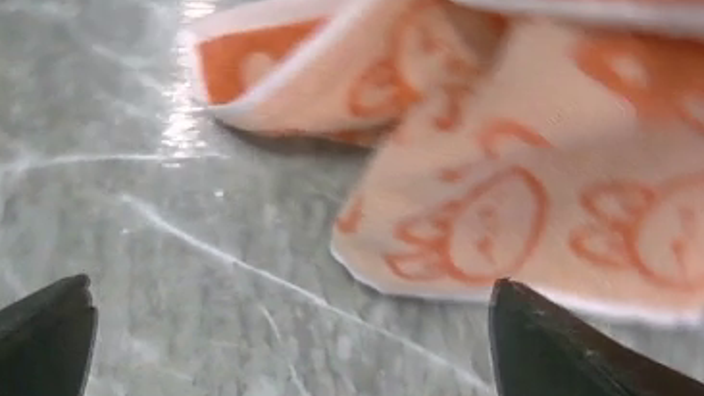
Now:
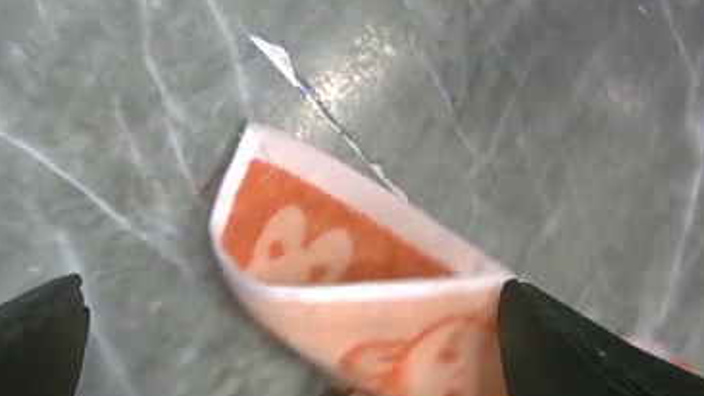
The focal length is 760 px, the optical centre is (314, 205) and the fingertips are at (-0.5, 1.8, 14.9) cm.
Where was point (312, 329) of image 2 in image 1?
[304, 105]
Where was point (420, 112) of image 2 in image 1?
out of view
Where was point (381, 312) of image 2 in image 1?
[342, 51]
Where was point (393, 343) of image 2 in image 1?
[373, 68]
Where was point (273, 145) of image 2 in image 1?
[205, 27]
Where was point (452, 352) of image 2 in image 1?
[432, 39]
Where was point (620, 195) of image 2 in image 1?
out of view
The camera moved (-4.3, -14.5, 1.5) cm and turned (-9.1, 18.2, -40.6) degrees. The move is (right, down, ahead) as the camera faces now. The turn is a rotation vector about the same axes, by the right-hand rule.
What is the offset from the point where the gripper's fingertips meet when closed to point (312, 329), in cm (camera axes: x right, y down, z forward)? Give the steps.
Same point in image 1: (304, 105)
Lens distortion: small
With the camera's turn undone = (304, 105) rotated by (9.1, -18.2, 40.6) degrees = (188, -86)
Shift in y = -86 - 329 = -415 px
Pixels from centre = -86 - 205 = -291 px
Depth = (focal length * move down - pixels from centre * move ahead) / shift = (760 * (-14.5) - (-291) * 1.5) / (-415) = (-11020 - (-436.5)) / (-415) = -10583.5 / (-415) = 25.5 cm
Right of the camera = (x - centre x) * depth / focal length = (312 - 314) * 25.5 / 760 = -0.1 cm
Down from the camera = (y - centre y) * depth / focal length = (329 - 205) * 25.5 / 760 = 4.2 cm
From the fingertips = (right, down, depth) - fingertips = (-0.1, 4.2, 25.5) - (-0.5, 1.8, 14.9) = (0.4, 2.4, 10.6) cm
Between the fingers? no
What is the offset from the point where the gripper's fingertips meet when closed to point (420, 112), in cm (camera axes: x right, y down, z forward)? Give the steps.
Same point in image 1: out of view, so can't triangulate
Depth: about 29.0 cm
Right of the camera = (x - centre x) * depth / focal length = (420 - 314) * 29.0 / 760 = 4.0 cm
Down from the camera = (y - centre y) * depth / focal length = (112 - 205) * 29.0 / 760 = -3.5 cm
From the fingertips = (right, down, depth) - fingertips = (4.0, -3.5, 29.0) - (-0.5, 1.8, 14.9) = (4.5, -5.3, 14.1) cm
Between the fingers? no
